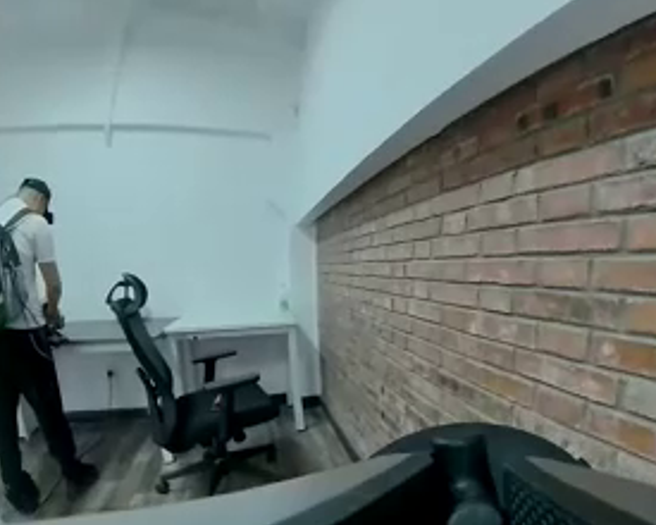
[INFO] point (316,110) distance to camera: 2.050 m
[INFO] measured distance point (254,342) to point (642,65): 2.647 m
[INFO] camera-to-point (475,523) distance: 0.081 m
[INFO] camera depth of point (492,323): 0.677 m
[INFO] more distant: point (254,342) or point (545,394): point (254,342)
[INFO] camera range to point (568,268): 0.475 m
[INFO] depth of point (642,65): 0.335 m
